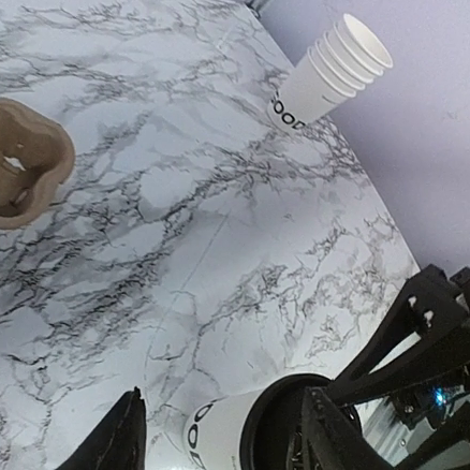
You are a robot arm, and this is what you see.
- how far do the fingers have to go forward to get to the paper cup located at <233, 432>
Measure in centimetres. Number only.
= 5.3
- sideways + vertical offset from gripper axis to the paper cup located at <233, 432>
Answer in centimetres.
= right: 0.6 / down: 10.0
